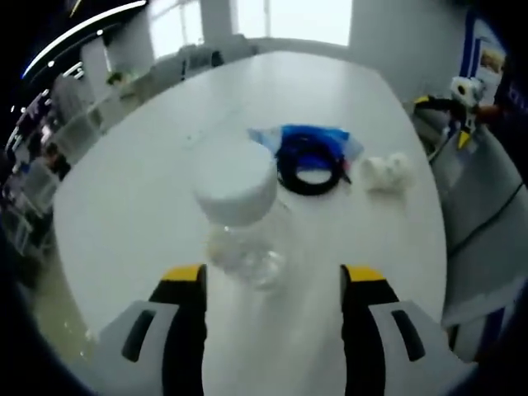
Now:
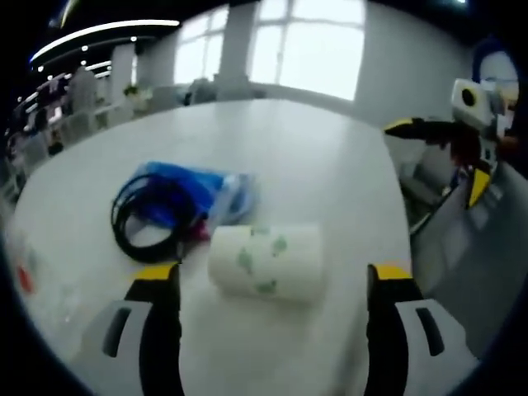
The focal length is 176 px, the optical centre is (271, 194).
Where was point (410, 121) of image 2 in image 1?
[427, 99]
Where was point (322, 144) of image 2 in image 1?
[352, 97]
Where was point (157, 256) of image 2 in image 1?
[331, 185]
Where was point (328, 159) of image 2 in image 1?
[364, 110]
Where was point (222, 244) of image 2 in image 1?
[375, 166]
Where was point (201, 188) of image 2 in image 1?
[331, 139]
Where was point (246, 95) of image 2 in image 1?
[246, 52]
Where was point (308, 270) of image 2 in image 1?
[406, 171]
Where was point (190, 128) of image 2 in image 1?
[236, 92]
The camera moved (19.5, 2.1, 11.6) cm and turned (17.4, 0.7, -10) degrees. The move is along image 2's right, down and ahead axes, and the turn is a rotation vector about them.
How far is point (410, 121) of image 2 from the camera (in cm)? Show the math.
Same point in image 1: (427, 99)
Lens distortion: too large to triangulate
Depth ~ 17.7 cm
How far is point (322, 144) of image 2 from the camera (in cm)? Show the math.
Same point in image 1: (352, 97)
Lens distortion: too large to triangulate
Depth ~ 52.7 cm
